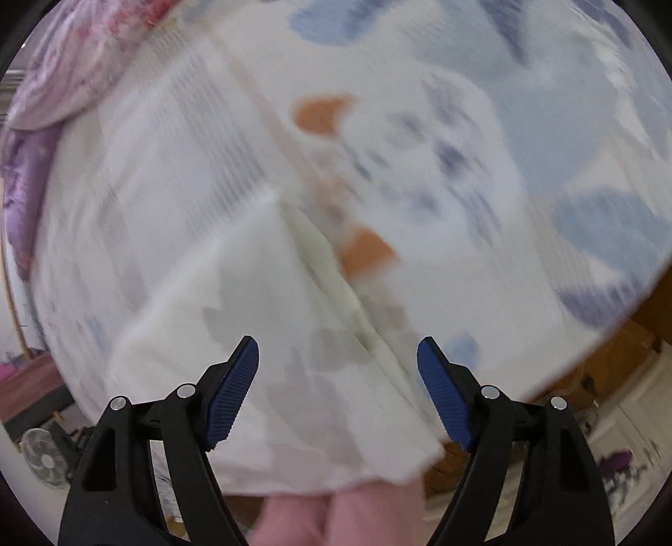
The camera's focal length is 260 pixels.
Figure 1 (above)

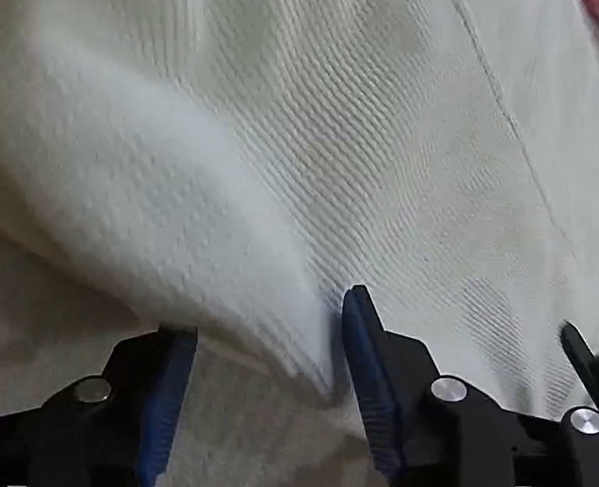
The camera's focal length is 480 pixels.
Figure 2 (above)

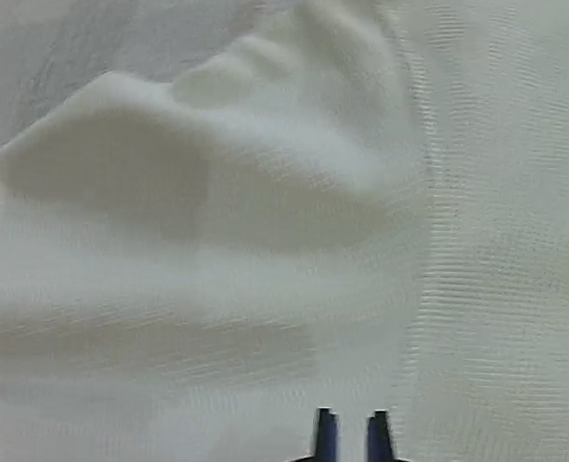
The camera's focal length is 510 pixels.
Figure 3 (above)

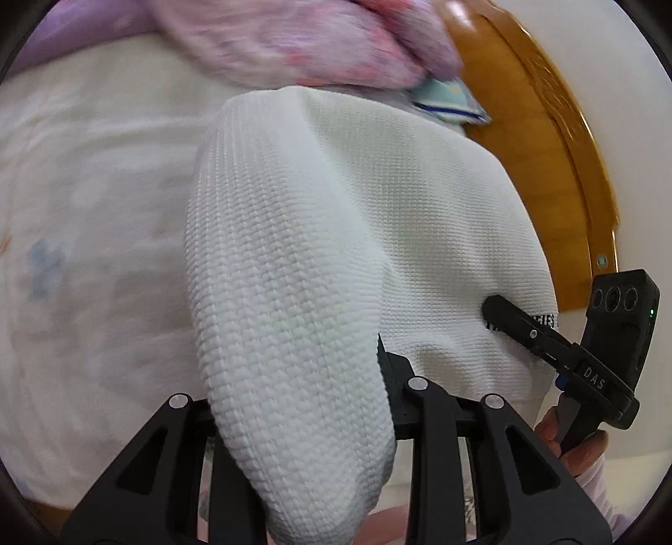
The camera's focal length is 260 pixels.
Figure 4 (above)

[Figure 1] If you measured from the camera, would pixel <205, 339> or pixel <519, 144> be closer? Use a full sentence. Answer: Out of pixel <205, 339> and pixel <519, 144>, closest to the camera is pixel <519, 144>.
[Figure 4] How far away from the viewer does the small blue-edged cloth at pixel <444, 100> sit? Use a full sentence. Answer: In camera coordinates, the small blue-edged cloth at pixel <444, 100> has a depth of 71.3 cm.
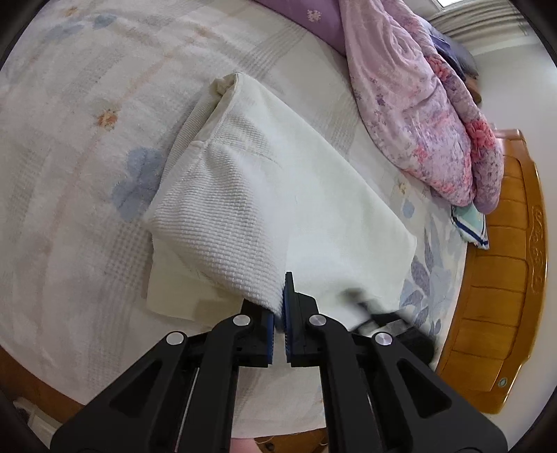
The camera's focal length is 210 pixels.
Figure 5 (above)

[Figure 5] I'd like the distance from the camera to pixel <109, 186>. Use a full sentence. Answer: Pixel <109, 186> has a depth from the camera of 19.9 cm.
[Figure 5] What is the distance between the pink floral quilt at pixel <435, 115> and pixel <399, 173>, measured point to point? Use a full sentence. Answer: Taking depth into account, the pink floral quilt at pixel <435, 115> and pixel <399, 173> are 22.4 cm apart.
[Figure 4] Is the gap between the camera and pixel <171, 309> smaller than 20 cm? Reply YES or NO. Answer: NO
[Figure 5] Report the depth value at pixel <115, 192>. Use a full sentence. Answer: The distance between the camera and pixel <115, 192> comes out to 20.3 cm.
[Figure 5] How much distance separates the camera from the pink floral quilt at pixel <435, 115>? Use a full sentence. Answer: The camera sees the pink floral quilt at pixel <435, 115> at a depth of 42.7 cm.
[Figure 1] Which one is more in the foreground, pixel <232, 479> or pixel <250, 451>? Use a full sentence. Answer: In the comparison between pixel <232, 479> and pixel <250, 451>, the closer to the camera is pixel <250, 451>.
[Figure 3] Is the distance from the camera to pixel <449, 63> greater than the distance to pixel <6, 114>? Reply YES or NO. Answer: NO
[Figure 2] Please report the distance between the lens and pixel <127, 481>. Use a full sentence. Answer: Pixel <127, 481> lies at roughly 6.5 cm from the camera.
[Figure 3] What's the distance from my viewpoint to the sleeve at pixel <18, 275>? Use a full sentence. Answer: The sleeve at pixel <18, 275> is at a depth of 20.1 cm.
